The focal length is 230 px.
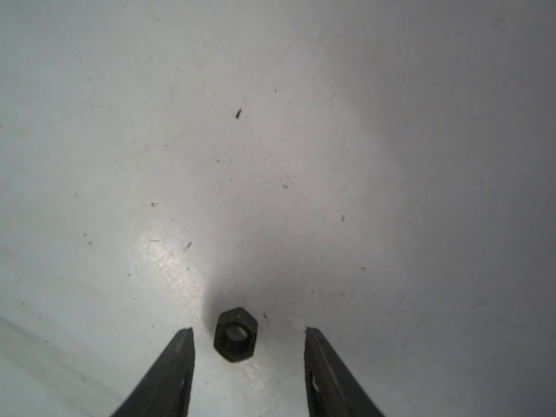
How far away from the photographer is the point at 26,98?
0.09 m

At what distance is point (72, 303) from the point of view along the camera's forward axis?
0.10 meters

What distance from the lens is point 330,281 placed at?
105mm

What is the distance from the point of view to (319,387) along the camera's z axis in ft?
0.26

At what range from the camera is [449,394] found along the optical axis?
109 mm

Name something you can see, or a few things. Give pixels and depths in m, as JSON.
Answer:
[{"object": "single black nut", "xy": [235, 334], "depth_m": 0.102}]

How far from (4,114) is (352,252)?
0.546ft

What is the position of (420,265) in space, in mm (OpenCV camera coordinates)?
(59, 22, 105)

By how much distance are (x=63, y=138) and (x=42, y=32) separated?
0.144 ft

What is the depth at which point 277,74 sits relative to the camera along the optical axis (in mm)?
98

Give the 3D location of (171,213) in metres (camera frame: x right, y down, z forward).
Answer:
(-0.048, 0.002, 0.100)

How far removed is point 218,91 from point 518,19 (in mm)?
119

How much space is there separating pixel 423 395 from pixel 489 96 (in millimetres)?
119

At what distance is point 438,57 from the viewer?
101mm

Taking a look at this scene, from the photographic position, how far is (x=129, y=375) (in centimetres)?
10.4
